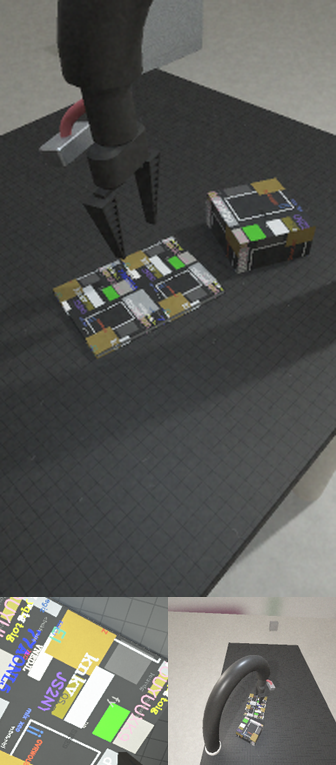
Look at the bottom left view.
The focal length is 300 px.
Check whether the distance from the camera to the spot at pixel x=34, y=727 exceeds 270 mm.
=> no
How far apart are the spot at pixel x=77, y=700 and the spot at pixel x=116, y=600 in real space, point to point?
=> 71 mm
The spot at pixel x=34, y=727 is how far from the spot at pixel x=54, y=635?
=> 66 mm
